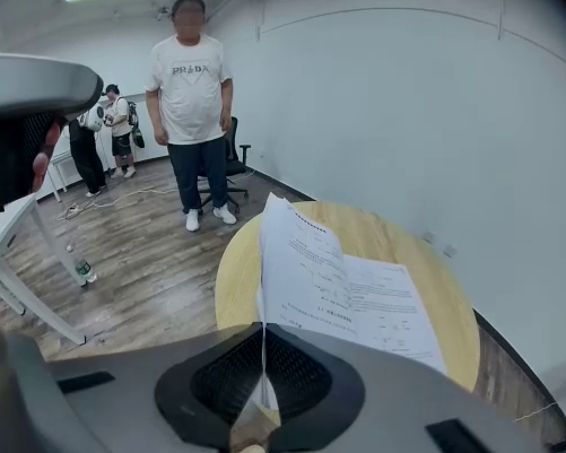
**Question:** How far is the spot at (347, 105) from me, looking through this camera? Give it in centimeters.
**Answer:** 143.2 centimeters

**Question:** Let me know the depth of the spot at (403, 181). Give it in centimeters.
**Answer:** 132.7 centimeters

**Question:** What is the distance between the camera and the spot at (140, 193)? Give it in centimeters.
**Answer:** 191.6 centimeters

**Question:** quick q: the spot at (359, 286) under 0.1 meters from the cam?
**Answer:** no

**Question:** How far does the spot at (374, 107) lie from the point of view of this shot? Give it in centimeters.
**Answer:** 127.6 centimeters

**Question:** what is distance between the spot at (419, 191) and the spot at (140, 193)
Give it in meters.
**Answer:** 3.178 meters

